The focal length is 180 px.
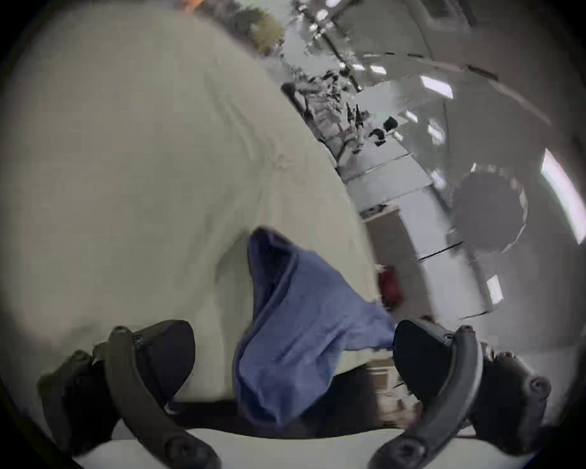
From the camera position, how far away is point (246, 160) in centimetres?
21.8

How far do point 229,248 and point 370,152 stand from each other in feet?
14.66

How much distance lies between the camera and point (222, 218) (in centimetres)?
14.9

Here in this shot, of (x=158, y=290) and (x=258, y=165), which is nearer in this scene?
(x=158, y=290)

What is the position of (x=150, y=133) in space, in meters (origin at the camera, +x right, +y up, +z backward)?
(-0.119, 0.083, -0.103)

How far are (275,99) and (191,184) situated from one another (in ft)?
2.02

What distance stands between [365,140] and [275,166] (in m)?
2.61

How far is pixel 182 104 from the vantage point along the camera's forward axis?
14.4cm

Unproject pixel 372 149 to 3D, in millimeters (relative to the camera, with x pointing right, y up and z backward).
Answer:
(1874, 2031, -3723)

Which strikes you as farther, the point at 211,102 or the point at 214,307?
the point at 211,102

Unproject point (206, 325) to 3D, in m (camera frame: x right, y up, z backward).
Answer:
(-0.056, -0.058, -0.099)

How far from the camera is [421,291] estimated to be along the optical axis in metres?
1.02

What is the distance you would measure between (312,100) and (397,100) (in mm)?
3030

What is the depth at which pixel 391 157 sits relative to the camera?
326.2 cm

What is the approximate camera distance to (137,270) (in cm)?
7.4

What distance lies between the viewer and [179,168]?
0.405 feet

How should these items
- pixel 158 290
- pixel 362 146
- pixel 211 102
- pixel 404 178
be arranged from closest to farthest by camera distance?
pixel 158 290, pixel 211 102, pixel 362 146, pixel 404 178

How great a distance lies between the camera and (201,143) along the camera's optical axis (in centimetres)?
15.5

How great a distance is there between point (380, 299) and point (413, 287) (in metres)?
0.35

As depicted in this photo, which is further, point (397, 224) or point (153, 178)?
point (397, 224)

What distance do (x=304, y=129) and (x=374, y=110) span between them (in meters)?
5.81

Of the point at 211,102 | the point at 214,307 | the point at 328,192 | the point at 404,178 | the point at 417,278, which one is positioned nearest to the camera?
the point at 214,307

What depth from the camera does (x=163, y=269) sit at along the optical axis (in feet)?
0.29
